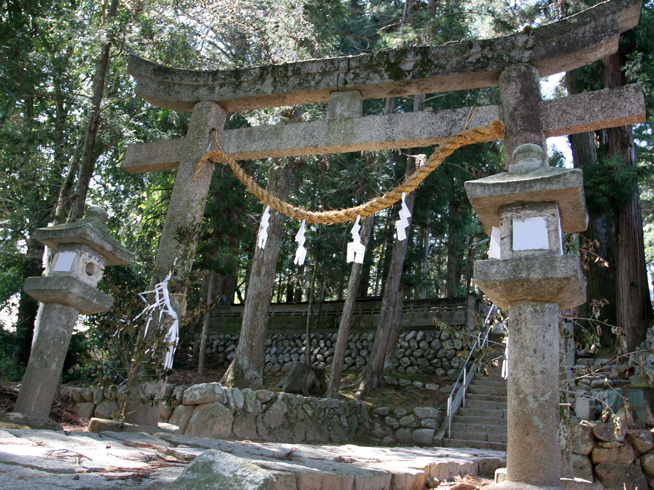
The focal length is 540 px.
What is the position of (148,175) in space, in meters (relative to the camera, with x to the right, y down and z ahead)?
(-5.26, -2.05, 16.26)

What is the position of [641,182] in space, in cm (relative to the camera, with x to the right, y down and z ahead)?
(842, -167, 1436)

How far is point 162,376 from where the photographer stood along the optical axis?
5212 millimetres

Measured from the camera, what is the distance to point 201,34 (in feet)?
38.3

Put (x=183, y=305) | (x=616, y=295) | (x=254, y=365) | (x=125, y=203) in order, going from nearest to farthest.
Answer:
(x=183, y=305), (x=254, y=365), (x=616, y=295), (x=125, y=203)

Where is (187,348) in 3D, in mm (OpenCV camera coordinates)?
(-4418, 3271, 17381)

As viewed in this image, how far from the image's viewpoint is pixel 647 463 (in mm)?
5987

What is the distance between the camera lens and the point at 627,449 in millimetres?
6058

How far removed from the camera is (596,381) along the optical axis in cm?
1124

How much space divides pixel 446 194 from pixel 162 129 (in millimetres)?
8137

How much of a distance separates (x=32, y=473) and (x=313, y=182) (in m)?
12.7

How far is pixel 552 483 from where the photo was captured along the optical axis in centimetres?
320

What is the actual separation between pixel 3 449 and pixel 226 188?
13.3 metres

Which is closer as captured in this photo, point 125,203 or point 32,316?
point 32,316

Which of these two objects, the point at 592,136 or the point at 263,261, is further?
the point at 592,136

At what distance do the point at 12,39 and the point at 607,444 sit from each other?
12.0 metres

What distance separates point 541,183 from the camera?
363 cm

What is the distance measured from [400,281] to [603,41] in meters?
9.18

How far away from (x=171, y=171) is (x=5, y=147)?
4879 mm

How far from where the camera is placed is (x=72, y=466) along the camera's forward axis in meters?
2.92

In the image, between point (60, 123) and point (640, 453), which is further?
point (60, 123)

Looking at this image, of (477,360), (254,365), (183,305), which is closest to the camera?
(477,360)

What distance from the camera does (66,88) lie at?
36.7 feet
